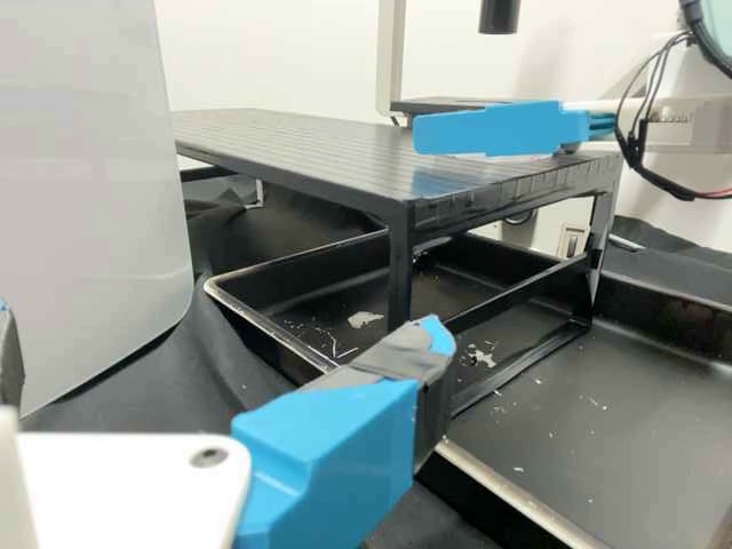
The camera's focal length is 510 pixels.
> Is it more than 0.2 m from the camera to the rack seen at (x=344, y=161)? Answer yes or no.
yes
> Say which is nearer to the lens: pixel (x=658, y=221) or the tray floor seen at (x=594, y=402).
the tray floor seen at (x=594, y=402)
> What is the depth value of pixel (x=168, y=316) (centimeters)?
41.1 cm
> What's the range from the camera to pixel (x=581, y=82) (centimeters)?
70.7 cm
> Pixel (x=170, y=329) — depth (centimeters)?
42.1 cm
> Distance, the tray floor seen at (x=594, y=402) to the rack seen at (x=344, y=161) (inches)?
9.1 in
